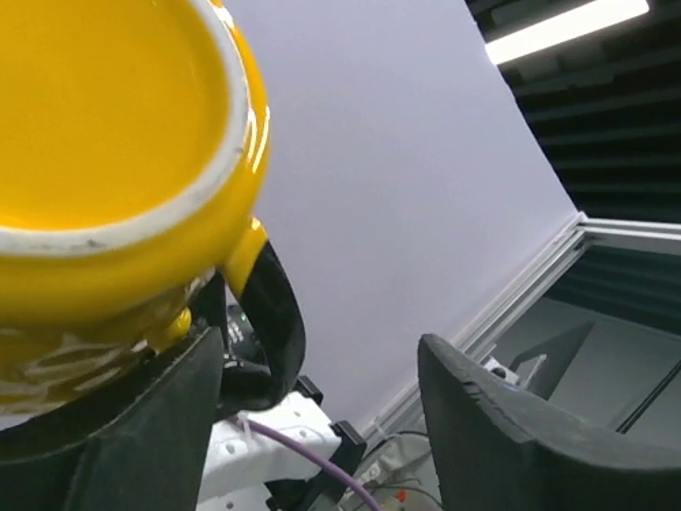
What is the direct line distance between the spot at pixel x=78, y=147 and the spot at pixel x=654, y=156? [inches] A string stretched from the spot at pixel x=78, y=147 to the spot at pixel x=654, y=156 would measure 111.6 in.
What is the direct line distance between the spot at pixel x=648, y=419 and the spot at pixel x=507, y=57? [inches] A string stretched from the spot at pixel x=648, y=419 to the spot at pixel x=507, y=57 would measure 74.1 in.
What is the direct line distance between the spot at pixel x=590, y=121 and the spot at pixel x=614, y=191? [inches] A string stretched from the spot at pixel x=590, y=121 to the spot at pixel x=614, y=191 would measure 16.0 in.
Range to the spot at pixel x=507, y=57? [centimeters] From the viewpoint of this photo, the spot at pixel x=507, y=57 is 252.0 cm away.
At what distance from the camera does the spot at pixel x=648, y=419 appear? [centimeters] Along the camera's viewing axis, the spot at pixel x=648, y=419 is 264.1 cm out.
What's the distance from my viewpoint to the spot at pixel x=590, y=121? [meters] The estimated depth of the spot at pixel x=590, y=121 from the camera is 2.726 m.
